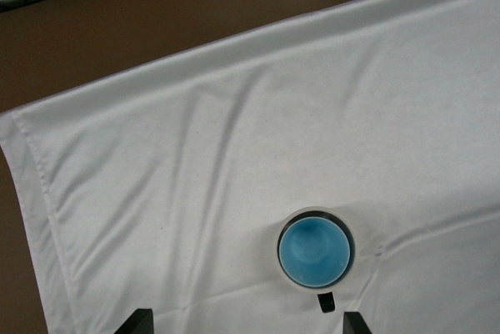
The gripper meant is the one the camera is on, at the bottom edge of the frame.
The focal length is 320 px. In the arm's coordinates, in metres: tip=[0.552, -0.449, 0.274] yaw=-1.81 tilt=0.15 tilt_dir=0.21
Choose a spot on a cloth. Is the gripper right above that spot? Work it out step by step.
Cloth: at (380, 112)
Spot straight below the gripper: (276, 259)
Gap right in the image: about 0.146 m
Gap up in the image: about 0.196 m
Image right, in the arm's axes = (cos(yaw), sin(yaw)) = (cos(-1.81), sin(-1.81)) = (-0.237, -0.972)
Image up, in the arm's axes = (-sin(yaw), cos(yaw)) = (0.972, -0.237)
Move = gap right * image right + gap up * image up = 0.146 * (-0.237, -0.972) + 0.196 * (0.972, -0.237) = (0.156, -0.188) m
Target = tip + move = (0.552, -0.449) + (0.156, -0.188) = (0.708, -0.637) m
Distance to move = sqrt(0.156^2 + (-0.188)^2) = 0.244 m
Lined up (within 0.02 m)? 0.244 >= 0.02, so no
